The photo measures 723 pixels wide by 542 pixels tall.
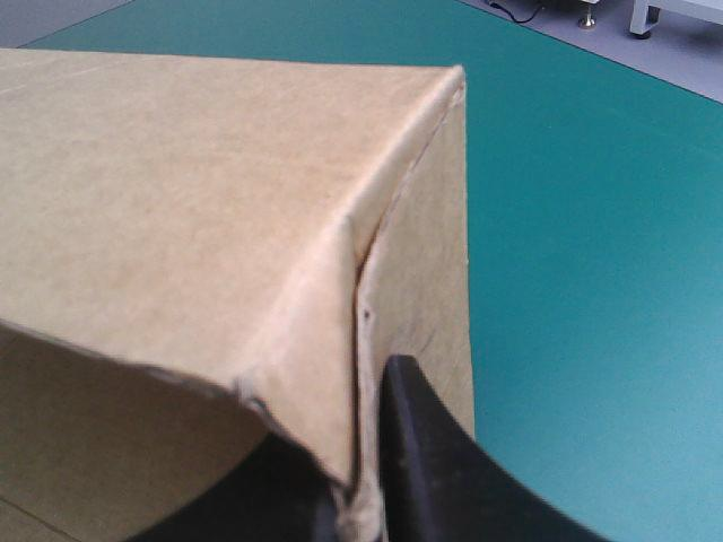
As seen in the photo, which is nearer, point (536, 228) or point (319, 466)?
point (319, 466)

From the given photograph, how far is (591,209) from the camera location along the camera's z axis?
1.117ft

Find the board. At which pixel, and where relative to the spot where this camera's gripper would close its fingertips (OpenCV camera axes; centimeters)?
(170,168), offset (-4.2, -4.8, -0.4)

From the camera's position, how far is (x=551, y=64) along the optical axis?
17.81 inches

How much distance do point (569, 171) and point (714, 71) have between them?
1.632m

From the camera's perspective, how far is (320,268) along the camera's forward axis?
0.089m

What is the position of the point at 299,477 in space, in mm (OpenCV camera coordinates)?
(-8, 30, 73)

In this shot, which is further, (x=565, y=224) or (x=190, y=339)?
(x=565, y=224)

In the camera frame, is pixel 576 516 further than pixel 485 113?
No

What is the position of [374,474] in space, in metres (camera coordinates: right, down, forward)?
(0.002, 0.038, 0.092)

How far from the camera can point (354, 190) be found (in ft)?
0.340

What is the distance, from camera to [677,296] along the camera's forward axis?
289mm

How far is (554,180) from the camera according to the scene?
0.364 metres

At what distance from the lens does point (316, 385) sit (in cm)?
8.3

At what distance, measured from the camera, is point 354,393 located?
0.094 metres

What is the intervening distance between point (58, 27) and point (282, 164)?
703mm

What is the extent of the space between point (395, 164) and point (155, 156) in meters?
0.053

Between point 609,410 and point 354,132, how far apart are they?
203 mm
